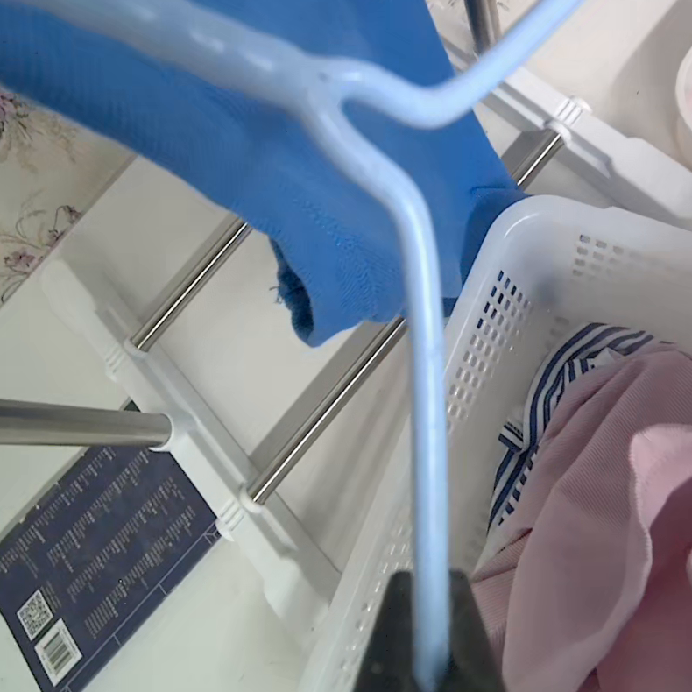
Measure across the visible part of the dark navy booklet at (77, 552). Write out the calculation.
True span ≈ 13.2 cm
Edges: (32, 510), (148, 617)
Apparent span = √((148 − 32)² + (617 − 510)²) = 158 px
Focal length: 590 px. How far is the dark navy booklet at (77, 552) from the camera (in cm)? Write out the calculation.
Distance = focal length × true span ÷ apparent span = 590 × 13.2 ÷ 158 = 49.3 cm
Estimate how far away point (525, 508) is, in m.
0.36
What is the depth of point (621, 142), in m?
0.42
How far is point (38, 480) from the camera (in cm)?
50.5
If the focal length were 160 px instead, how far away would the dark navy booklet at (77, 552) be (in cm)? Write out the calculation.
Distance = focal length × true span ÷ apparent span = 160 × 13.2 ÷ 158 = 13.4 cm
